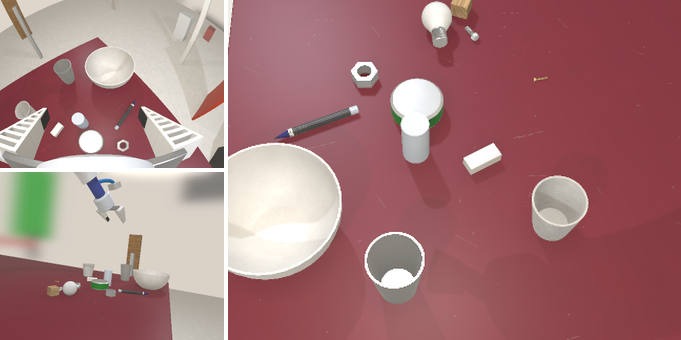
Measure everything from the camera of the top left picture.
- Estimate, in the real 3D scene, the distance from the cylinder at column 80, row 120 to the can at column 91, row 141. Report lengths in cm. Just the number.
= 8.6
- What distance separates the bowl at column 109, row 67 from the block at column 57, row 129 in cm? Just the number.
= 36.0
- What's the depth of the bowl at column 109, row 67 in this frame in cm? Just the number.
= 55.5
- Is the block at column 57, row 129 farther from the camera than the spot at pixel column 59, row 28, or is it the other way around?
= spot at pixel column 59, row 28
- Out of the can at column 91, row 141 and the spot at pixel column 184, row 100, which is closer in?
= can at column 91, row 141
